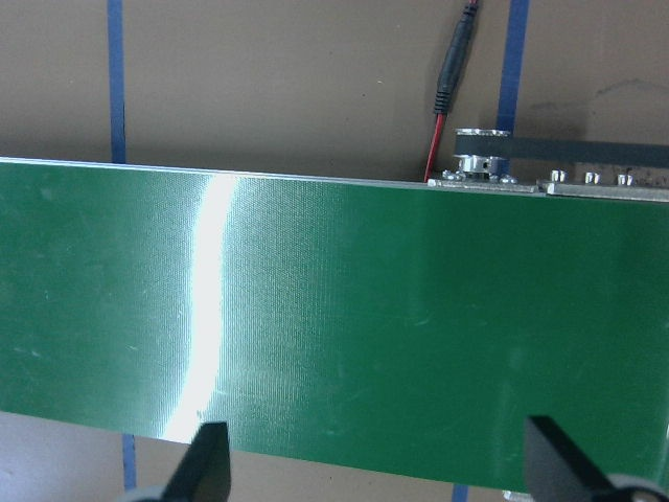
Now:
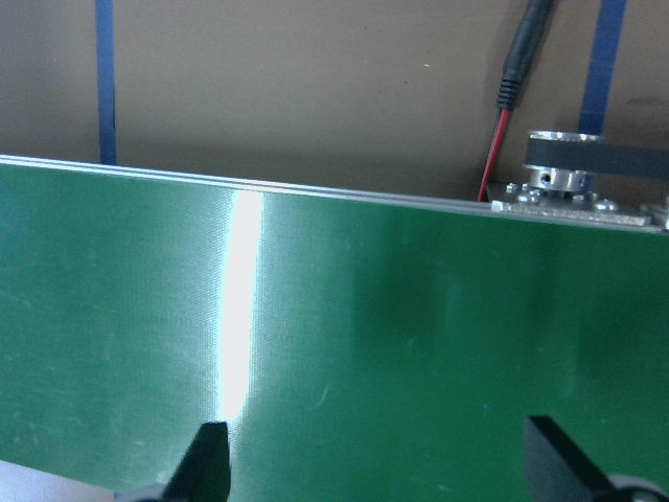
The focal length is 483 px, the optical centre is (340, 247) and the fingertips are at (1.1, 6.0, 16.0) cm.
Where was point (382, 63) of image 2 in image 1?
[344, 80]
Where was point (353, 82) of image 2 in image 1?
[323, 95]
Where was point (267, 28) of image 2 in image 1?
[251, 54]
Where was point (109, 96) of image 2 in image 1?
[119, 110]
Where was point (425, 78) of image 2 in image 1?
[379, 92]
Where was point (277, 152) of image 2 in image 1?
[260, 152]
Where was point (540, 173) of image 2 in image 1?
[466, 160]
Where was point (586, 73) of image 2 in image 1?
[500, 86]
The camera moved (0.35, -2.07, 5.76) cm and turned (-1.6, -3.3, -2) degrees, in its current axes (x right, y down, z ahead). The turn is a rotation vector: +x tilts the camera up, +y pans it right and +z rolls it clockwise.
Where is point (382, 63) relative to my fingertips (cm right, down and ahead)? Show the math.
Same point in image 1: (344, 80)
Lens distortion: small
Corrected for the turn = (344, 80) rotated by (1.6, 3.3, 2) degrees = (378, 65)
Disparity in x = 378 − 382 = -4 px, too small to triangulate
Depth ≈ 22.4 cm
Right of the camera = (x − centre x) × depth ÷ focal length = (382 − 340) × 22.4 ÷ 483 = 1.9 cm
Down from the camera = (y − centre y) × depth ÷ focal length = (63 − 247) × 22.4 ÷ 483 = -8.5 cm
From the fingertips = (right, down, depth) − fingertips = (1.9, -8.5, 22.4) − (1.1, 6.0, 16.0) = (0.8, -14.5, 6.4) cm
If I closed now, would that point be between the fingertips? no
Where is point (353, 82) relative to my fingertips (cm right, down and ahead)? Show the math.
Same point in image 1: (323, 95)
Lens distortion: small
Corrected for the turn = (323, 95) rotated by (1.6, 3.3, 2) degrees = (356, 80)
Disparity in x = 356 − 353 = 3 px, too small to triangulate
Depth ≈ 22.9 cm
Right of the camera = (x − centre x) × depth ÷ focal length = (353 − 340) × 22.9 ÷ 483 = 0.6 cm
Down from the camera = (y − centre y) × depth ÷ focal length = (82 − 247) × 22.9 ÷ 483 = -7.8 cm
From the fingertips = (right, down, depth) − fingertips = (0.6, -7.8, 22.9) − (1.1, 6.0, 16.0) = (-0.5, -13.8, 6.9) cm
If I closed now, would that point be between the fingertips? no
